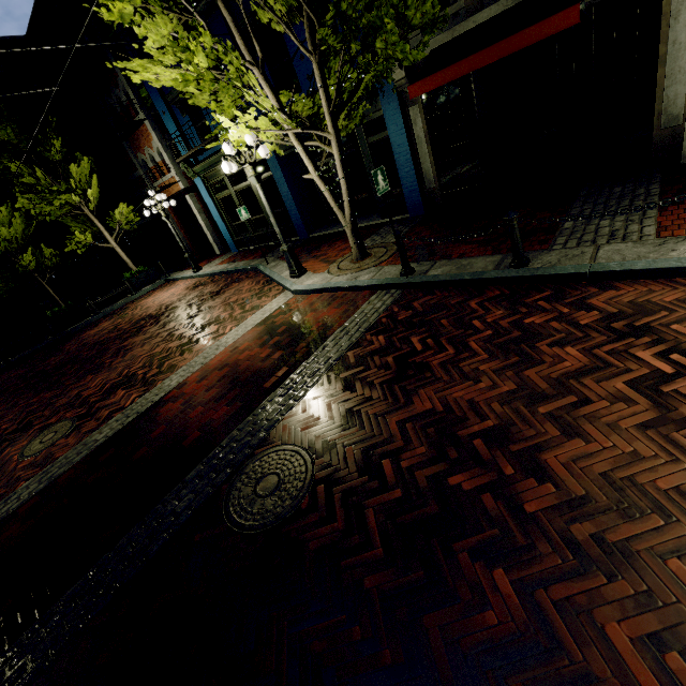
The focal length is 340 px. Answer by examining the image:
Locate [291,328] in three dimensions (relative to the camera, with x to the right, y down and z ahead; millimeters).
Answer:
(-1037, -289, 6840)

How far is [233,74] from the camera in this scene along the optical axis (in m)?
6.13

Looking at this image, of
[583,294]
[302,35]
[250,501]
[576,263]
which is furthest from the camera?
[302,35]

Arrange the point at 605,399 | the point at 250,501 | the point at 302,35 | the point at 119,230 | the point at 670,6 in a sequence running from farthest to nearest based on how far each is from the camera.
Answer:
the point at 119,230 → the point at 302,35 → the point at 670,6 → the point at 250,501 → the point at 605,399

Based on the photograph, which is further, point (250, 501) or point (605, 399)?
point (250, 501)

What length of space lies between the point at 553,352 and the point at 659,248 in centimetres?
232

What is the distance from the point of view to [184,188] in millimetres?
16453

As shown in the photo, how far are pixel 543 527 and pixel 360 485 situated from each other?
148 cm

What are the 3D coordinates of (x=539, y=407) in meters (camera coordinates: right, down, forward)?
(1.84, 0.61, 3.21)

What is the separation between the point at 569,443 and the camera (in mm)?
2826

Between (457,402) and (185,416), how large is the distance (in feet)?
13.5

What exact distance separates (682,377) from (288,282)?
7.76 meters

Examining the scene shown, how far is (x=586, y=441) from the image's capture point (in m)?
2.79

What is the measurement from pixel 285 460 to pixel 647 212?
650 cm

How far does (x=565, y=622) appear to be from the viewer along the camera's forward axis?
76.9 inches

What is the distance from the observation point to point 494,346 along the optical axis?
13.7 ft

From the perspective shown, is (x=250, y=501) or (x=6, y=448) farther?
(x=6, y=448)

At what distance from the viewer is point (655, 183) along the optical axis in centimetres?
613

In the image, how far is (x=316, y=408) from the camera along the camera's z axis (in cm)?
440

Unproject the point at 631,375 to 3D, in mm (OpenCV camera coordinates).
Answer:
(2655, 300, 3152)

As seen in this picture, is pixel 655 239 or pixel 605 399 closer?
pixel 605 399

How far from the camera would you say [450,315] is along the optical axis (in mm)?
5141

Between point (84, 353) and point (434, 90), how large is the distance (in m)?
12.7
